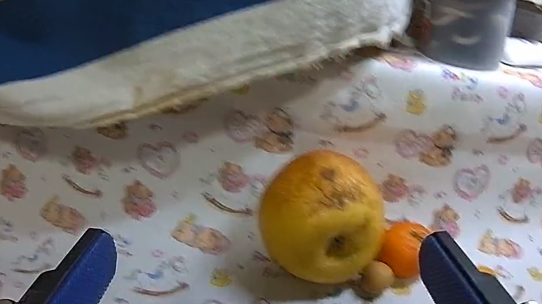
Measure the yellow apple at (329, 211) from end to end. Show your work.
True size ≈ 8.3 cm
Endpoints: (278, 264), (367, 173)
Apparent size = sqrt((367 - 278)^2 + (264 - 173)^2) = 127 px
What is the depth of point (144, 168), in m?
0.28
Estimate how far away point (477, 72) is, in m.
0.24
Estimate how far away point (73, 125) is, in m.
0.21
